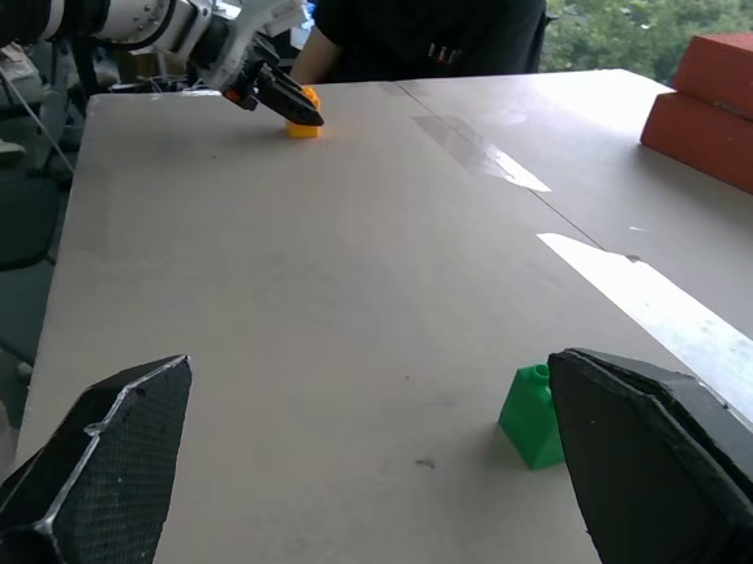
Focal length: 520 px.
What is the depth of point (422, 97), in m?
0.675
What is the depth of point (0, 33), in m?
0.349
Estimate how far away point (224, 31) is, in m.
0.469
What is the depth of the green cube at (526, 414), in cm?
23.5
